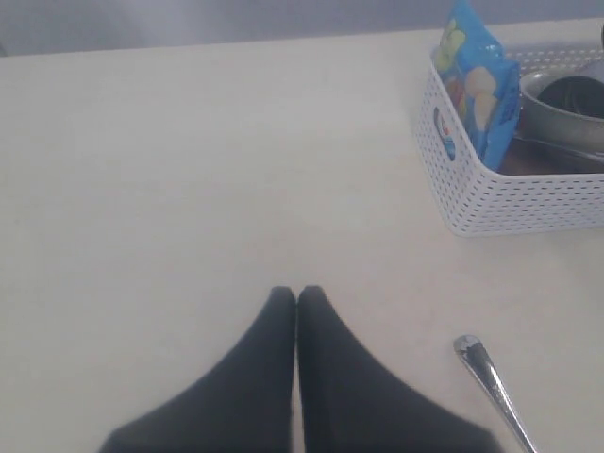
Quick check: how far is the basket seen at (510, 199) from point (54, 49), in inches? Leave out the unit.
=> 28.0
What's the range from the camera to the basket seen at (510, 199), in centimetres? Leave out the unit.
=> 37.6
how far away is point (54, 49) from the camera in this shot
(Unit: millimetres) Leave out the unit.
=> 743
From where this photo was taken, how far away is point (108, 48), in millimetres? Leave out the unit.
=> 748
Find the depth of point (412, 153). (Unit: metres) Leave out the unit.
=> 0.493
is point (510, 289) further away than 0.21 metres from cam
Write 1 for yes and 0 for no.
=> 1
